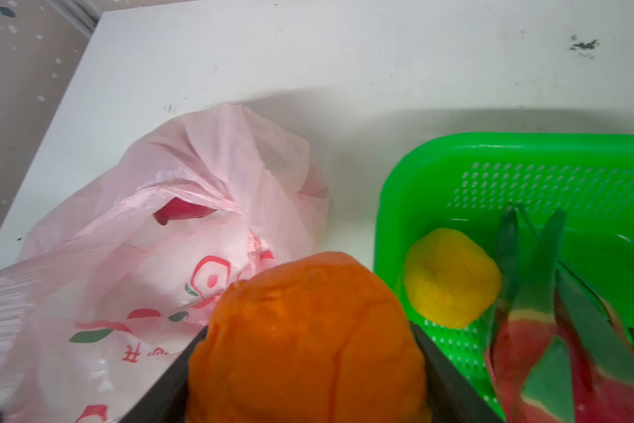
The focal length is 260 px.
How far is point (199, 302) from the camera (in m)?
0.290
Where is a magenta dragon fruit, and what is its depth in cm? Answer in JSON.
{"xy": [537, 366], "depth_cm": 16.2}
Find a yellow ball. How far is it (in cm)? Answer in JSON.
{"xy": [450, 277], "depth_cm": 19.0}
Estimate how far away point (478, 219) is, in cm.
25.8
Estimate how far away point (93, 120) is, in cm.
43.1
